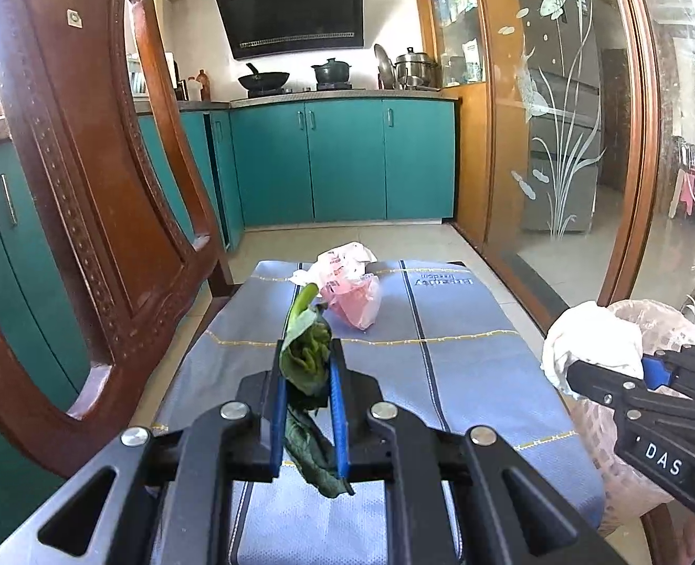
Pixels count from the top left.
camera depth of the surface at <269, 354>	358 mm
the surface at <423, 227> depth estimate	1877 mm
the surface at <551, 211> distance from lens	930 mm
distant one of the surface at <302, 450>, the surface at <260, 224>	The surface at <260, 224>
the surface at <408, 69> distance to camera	1732 mm
